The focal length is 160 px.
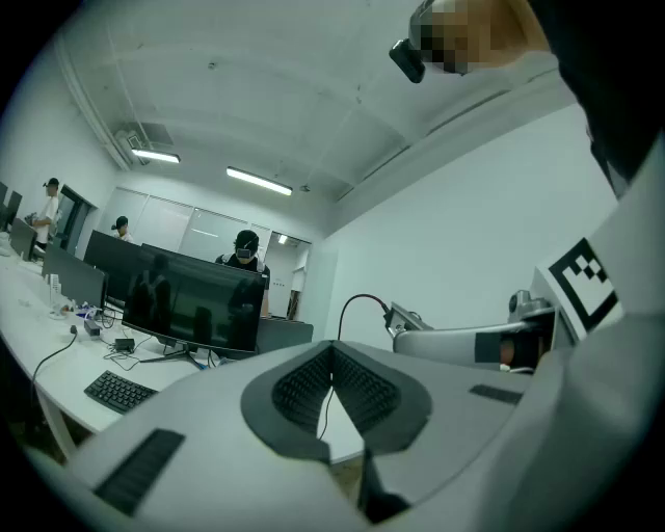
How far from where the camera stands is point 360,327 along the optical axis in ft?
5.802

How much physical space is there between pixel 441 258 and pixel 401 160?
72.08 inches

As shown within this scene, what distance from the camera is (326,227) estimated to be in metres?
3.603

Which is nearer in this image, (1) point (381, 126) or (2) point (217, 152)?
(1) point (381, 126)

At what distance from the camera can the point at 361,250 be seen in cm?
211.6

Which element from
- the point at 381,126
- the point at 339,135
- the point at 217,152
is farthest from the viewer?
the point at 217,152

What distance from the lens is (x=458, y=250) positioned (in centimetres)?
100.0

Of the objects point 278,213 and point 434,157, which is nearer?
point 434,157

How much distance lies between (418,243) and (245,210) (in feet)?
10.142

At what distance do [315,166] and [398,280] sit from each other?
205.4 centimetres

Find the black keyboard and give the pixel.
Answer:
[118,392]

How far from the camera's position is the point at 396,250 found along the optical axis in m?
1.572

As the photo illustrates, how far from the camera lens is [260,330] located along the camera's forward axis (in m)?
0.716

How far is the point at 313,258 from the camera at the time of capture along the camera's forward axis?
11.167ft

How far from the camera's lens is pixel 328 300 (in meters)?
2.570

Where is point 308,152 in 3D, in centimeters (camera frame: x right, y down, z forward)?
(-44.3, -205.1, 246.3)

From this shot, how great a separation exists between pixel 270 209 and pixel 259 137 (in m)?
1.406

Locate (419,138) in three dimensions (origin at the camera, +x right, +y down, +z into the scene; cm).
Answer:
(121.0, -177.0, 166.7)
